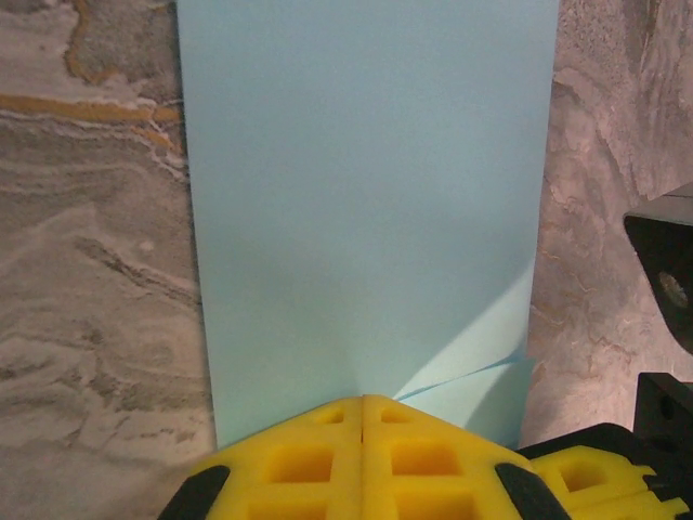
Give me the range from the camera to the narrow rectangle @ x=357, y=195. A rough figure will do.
9 cm.
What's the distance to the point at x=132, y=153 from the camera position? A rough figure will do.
6 cm.
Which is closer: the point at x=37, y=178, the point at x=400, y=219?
The point at x=37, y=178.
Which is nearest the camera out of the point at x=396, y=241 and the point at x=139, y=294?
The point at x=139, y=294.
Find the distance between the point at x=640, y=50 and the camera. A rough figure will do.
18 cm.
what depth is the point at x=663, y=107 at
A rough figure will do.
21 cm.
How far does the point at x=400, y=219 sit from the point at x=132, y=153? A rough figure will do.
6 cm.
